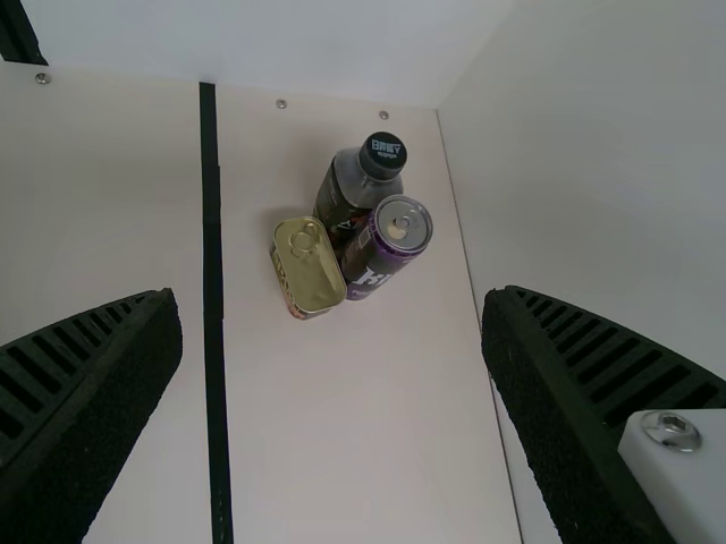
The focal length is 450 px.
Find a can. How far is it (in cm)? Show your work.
Location: (397, 231)
Edges: (362, 224), (399, 269)
Apparent size = sqrt((399 - 362)^2 + (269 - 224)^2) = 58 px
Actual size: about 5.1 cm
Depth = focal length * actual size / apparent size = 450 * 5.1 / 58 = 39.6 cm
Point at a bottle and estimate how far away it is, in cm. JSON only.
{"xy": [361, 176], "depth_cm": 40.2}
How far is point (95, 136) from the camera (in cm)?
47.4
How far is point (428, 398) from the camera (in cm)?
50.0
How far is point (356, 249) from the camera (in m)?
0.420
